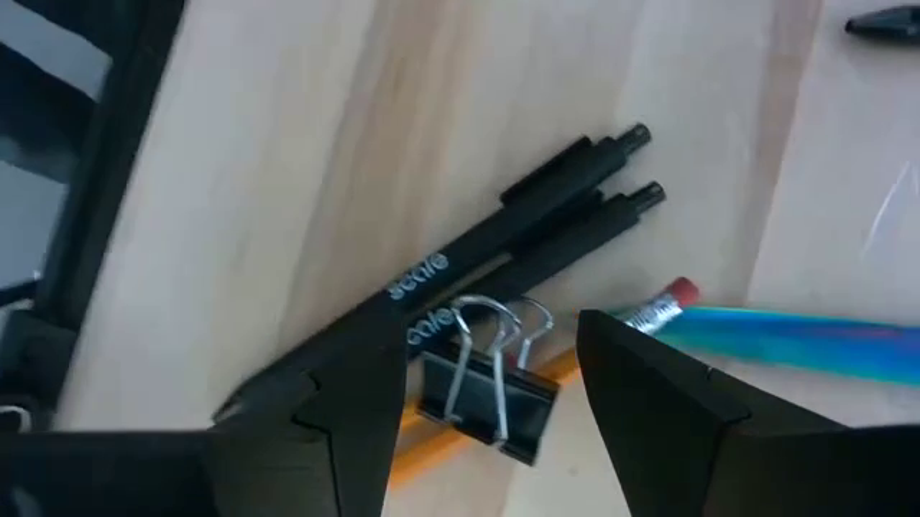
Operator: To drag the black binder clip away from the blue pencil near (x=805, y=345), should I pull it rightward in the picture?
Robot: no
Operator: To make the orange pencil near (x=664, y=299)'s bounding box enclose the blue pencil near (x=805, y=345) as well, do you extend it on the right or left side?
Robot: right
Operator: For someone looking through this camera's viewfinder, is the orange pencil near (x=664, y=299) on their right or left?
Robot: right
Operator: If the photo is cropped starting at the upper edge, would the orange pencil near (x=664, y=299) be removed before the black binder clip?
Robot: yes
